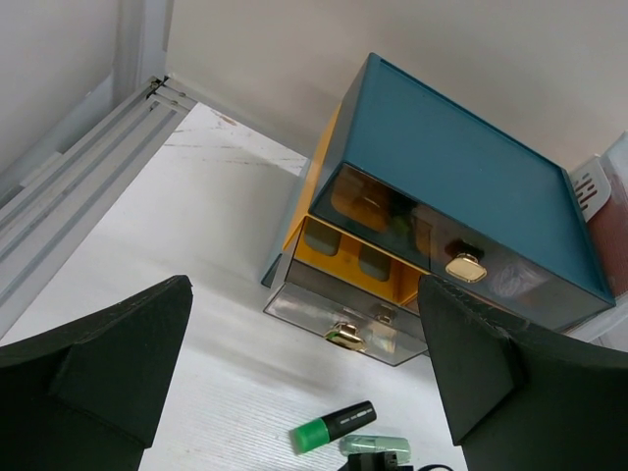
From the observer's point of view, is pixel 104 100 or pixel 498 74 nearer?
pixel 498 74

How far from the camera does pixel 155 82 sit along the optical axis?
65.2cm

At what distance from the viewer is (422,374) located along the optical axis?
52.6cm

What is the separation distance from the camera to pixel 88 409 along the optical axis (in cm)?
8.5

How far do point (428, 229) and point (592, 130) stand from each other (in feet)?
1.29

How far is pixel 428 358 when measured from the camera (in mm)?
545

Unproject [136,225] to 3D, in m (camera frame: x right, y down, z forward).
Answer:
(-0.220, -0.019, 0.468)

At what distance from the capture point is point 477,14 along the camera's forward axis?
493mm

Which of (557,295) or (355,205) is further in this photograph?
(557,295)

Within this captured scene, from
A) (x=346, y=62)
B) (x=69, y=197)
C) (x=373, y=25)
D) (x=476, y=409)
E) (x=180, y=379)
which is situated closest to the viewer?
(x=476, y=409)

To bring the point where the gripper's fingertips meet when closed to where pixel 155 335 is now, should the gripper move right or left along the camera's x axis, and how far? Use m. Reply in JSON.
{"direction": "left", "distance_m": 0.044}

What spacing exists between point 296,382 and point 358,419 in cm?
8.2

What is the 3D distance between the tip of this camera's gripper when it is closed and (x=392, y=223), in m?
0.24

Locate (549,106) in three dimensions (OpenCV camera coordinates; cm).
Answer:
(34.1, -19.7, 55.5)

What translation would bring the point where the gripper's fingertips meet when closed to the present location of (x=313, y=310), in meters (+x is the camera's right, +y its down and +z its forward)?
(0.003, 0.048, 0.208)

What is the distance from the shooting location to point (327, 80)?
1.991 ft

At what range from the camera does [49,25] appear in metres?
0.45

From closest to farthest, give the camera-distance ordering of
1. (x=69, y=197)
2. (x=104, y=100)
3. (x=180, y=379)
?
(x=180, y=379) < (x=69, y=197) < (x=104, y=100)

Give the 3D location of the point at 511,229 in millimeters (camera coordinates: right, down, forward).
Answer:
(197, -12, 386)

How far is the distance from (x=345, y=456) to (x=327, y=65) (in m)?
0.54

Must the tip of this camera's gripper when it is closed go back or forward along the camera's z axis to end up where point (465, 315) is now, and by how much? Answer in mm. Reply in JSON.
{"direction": "back", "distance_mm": 48}

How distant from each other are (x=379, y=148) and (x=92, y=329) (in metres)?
0.31

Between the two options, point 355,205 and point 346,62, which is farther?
point 346,62

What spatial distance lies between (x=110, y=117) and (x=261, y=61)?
0.802 feet

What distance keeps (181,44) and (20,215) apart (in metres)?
0.36

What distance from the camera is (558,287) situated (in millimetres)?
393

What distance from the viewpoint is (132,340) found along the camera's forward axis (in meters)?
0.10
